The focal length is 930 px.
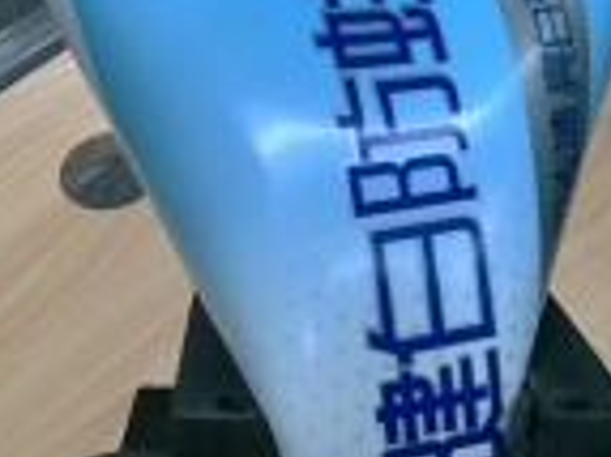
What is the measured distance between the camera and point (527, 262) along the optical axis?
80mm

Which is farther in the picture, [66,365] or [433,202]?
[66,365]

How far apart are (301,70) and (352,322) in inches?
0.83

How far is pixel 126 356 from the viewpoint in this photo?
38.6 centimetres

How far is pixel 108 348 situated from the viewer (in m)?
0.389

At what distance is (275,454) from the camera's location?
0.079 metres

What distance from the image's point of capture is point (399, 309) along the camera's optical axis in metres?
0.078

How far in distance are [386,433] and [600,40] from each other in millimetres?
39

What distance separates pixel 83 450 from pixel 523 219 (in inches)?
12.31

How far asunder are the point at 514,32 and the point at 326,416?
0.119ft

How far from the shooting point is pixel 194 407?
78mm

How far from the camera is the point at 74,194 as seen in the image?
0.442m

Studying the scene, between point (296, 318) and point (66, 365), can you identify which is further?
point (66, 365)

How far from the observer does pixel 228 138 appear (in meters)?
0.076

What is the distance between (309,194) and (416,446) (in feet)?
0.078

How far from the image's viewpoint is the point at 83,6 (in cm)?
7.8

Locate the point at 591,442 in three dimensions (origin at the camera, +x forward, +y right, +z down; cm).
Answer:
(7.7, 2.4, 1.8)

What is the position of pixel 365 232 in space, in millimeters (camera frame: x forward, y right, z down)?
(77, 5, 0)

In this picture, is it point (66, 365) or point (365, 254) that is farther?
point (66, 365)

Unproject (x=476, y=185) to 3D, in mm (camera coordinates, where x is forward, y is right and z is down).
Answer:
(78, 14, -3)
